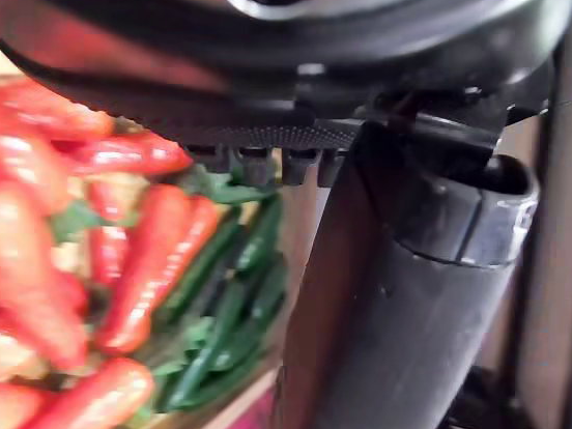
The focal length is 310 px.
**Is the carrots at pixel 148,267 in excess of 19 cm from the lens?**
Yes

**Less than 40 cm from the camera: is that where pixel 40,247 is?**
Yes

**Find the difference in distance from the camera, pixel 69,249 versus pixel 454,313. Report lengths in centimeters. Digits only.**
19

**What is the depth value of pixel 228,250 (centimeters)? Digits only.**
41

